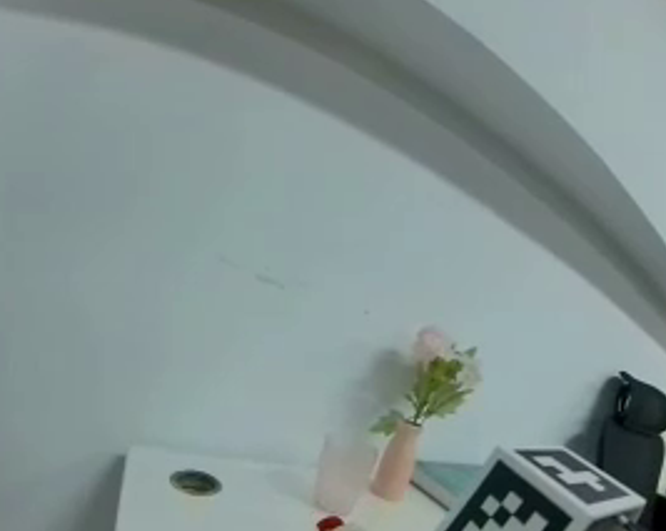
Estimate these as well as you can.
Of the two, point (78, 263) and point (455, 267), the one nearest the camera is point (78, 263).
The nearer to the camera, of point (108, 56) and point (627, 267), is point (108, 56).
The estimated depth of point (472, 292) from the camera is 0.757 metres.
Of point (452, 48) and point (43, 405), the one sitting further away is point (452, 48).
